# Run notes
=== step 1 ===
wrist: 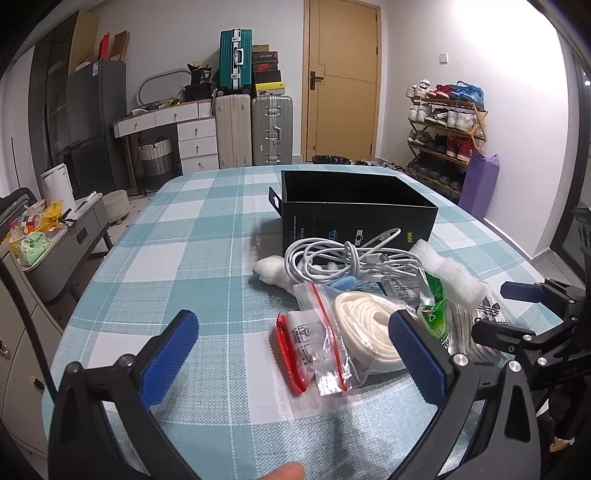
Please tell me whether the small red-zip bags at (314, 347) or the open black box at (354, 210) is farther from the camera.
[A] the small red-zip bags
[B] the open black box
B
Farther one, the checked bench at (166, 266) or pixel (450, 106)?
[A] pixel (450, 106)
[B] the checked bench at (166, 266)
A
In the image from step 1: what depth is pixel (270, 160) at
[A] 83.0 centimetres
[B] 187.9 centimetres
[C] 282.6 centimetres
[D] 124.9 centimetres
B
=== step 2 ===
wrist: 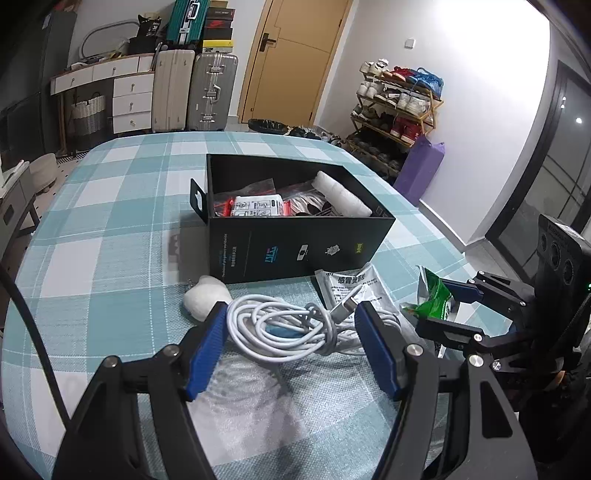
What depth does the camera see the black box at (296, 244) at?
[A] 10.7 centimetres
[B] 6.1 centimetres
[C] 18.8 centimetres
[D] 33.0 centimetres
C
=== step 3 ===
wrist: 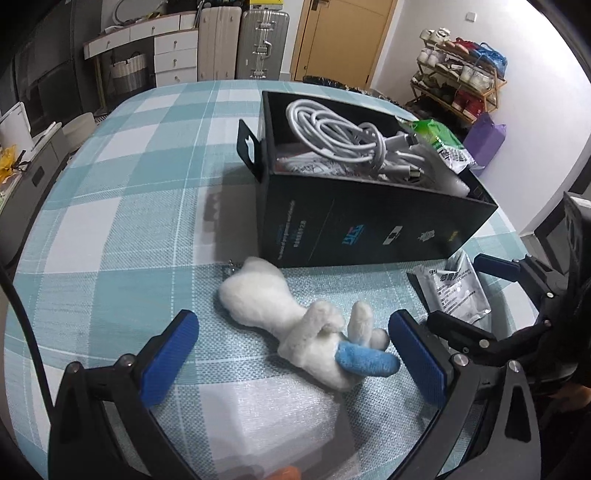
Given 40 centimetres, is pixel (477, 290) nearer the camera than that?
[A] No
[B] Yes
B
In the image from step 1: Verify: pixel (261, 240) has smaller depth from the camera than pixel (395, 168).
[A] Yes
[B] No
A
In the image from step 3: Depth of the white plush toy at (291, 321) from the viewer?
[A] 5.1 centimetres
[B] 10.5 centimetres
B
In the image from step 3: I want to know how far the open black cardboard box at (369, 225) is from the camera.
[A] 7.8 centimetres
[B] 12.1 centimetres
B
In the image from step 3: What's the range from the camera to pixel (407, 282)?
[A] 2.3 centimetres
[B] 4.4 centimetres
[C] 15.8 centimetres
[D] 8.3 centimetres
C
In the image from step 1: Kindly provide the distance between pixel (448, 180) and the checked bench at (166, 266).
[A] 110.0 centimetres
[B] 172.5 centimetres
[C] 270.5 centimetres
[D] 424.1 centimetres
B
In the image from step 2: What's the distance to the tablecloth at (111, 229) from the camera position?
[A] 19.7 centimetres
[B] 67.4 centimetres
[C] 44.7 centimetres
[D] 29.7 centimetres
A
